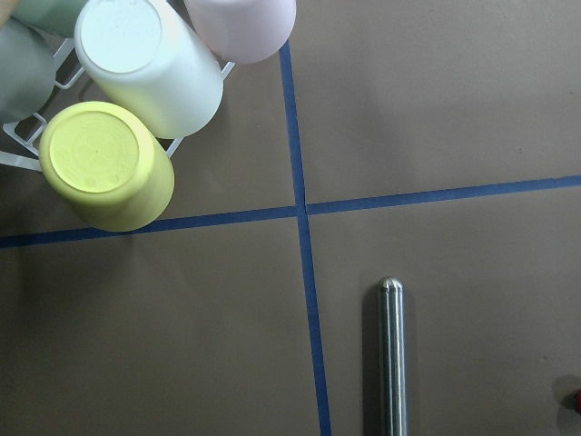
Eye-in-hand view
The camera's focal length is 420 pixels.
- Estimate depth: the spot at (332, 271).
- around 0.381 m
- Find the distance between the spot at (359, 292) and the camera.
- around 0.382 m
- Please compute the straight-line distance between the spot at (521, 94) and the spot at (332, 271).
- around 0.238 m
- Judging from the image, how far is the spot at (530, 139) from the spot at (359, 292)?
- around 0.211 m
